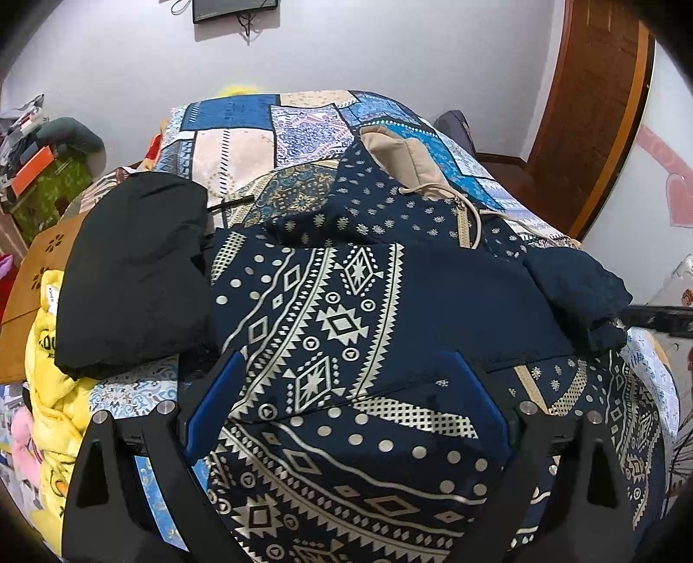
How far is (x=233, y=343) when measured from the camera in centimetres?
16.8

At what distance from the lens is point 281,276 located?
21.9cm

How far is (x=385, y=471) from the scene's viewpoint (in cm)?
11.4

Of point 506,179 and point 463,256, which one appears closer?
point 463,256

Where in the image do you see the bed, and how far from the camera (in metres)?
(234, 130), 0.447 metres

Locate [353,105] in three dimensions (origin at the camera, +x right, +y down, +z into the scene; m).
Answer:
(0.017, -0.439, 0.568)

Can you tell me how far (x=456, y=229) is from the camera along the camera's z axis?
271 mm

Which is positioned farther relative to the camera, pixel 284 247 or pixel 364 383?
pixel 284 247

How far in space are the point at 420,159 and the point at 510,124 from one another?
6.282 feet

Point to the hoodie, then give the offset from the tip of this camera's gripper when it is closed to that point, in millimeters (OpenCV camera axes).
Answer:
[347, 312], offset (1, -10, 76)

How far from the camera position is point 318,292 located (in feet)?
0.708

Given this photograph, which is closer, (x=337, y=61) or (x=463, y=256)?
(x=463, y=256)

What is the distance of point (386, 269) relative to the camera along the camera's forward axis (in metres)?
0.235

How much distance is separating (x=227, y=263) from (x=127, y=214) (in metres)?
0.187

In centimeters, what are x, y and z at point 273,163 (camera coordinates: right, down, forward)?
(-14.3, -22.5, 47.0)

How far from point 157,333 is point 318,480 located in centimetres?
16.1

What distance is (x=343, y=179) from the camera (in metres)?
0.298

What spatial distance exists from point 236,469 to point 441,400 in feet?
0.470

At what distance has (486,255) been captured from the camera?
0.258 meters
